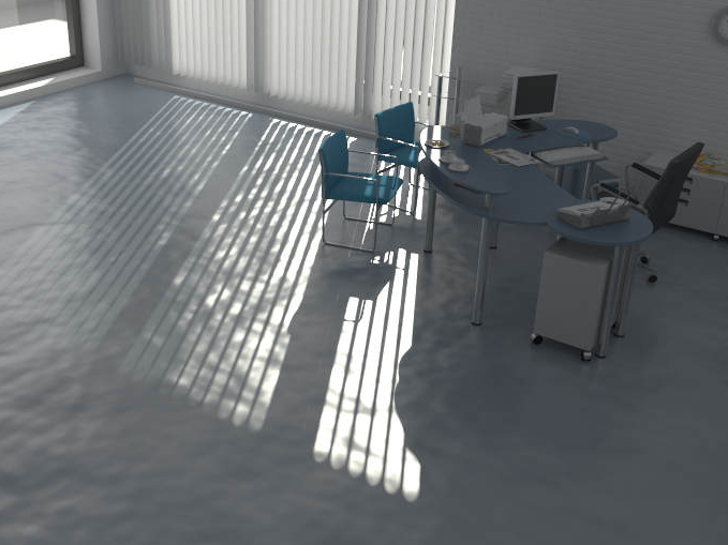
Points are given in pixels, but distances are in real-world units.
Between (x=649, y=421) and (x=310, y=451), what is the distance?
5.86ft

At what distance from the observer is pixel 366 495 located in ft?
14.3

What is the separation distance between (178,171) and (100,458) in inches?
153

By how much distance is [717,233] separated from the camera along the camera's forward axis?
280 inches

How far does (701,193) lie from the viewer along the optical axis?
7068 mm

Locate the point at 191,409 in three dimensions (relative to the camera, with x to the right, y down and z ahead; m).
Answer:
(-0.89, 0.71, 4.91)

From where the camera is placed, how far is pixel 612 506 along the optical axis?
437cm

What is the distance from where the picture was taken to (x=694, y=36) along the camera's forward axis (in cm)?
713

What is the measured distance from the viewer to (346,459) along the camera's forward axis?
4.60 metres

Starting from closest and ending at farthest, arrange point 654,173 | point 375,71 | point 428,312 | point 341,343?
point 341,343 → point 428,312 → point 654,173 → point 375,71

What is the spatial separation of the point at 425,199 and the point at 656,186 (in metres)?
2.14

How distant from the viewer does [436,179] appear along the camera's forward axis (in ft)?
19.4

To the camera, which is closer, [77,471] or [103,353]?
[77,471]

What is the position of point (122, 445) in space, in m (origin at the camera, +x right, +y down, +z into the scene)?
(-1.17, 0.84, 4.61)

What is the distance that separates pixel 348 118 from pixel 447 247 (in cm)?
292

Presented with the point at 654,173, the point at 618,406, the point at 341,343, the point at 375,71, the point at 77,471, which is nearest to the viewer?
the point at 77,471

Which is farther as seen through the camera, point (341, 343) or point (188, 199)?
point (188, 199)

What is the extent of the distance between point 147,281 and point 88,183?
1.87 meters

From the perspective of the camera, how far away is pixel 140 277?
6.21 m

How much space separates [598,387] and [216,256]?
9.01 ft

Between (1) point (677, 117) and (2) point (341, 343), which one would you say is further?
(1) point (677, 117)

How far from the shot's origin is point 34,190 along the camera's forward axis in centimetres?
748

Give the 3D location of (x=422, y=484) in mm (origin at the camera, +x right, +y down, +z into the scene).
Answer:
(274, 987, 4454)
